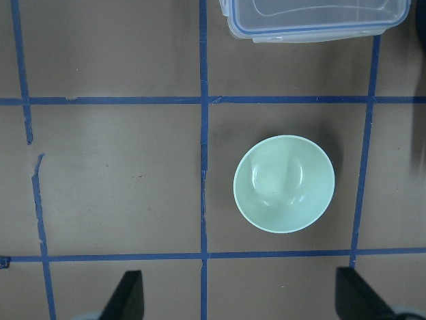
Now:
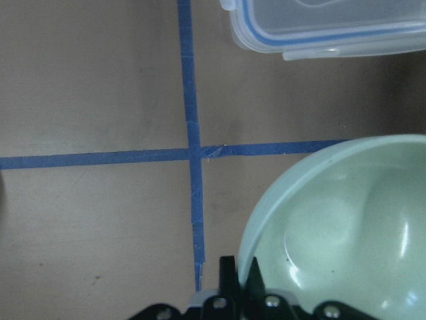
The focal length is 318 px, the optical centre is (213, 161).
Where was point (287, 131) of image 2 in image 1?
[260, 89]
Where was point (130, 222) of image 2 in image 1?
[163, 141]
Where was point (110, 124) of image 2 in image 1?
[156, 79]
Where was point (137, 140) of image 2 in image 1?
[171, 90]
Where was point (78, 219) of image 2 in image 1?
[132, 138]
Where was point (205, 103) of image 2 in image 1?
[212, 69]
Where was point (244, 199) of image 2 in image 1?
[233, 131]
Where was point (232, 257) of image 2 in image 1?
on the gripper
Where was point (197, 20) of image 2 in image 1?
[210, 20]
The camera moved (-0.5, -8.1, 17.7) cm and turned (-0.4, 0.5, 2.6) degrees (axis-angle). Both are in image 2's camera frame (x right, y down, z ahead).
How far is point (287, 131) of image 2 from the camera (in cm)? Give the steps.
Same point in image 1: (260, 89)
Lens distortion: small
Without the rotation = (260, 89) rotated by (0.4, -0.5, -2.6) degrees = (254, 85)
Disparity in y = 85 − 131 = -46 px
Pixels from centre = 85 − 161 = -76 px
Depth = (focal length × move down − pixels from centre × move ahead) / disparity = (318 × (-8.1) − (-76) × 17.7) / (-46) = (-2575.8 − (-1345.2)) / (-46) = -1230.6 / (-46) = 26.8 cm
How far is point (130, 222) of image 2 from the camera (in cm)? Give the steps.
Same point in image 1: (163, 141)
Lens distortion: small
Without the rotation = (163, 141) rotated by (0.4, -0.5, -2.6) degrees = (159, 141)
Disparity in y = 141 − 222 = -81 px
Pixels from centre = 141 − 161 = -20 px
Depth = (focal length × move down − pixels from centre × move ahead) / disparity = (318 × (-8.1) − (-20) × 17.7) / (-81) = (-2575.8 − (-354)) / (-81) = -2221.8 / (-81) = 27.4 cm
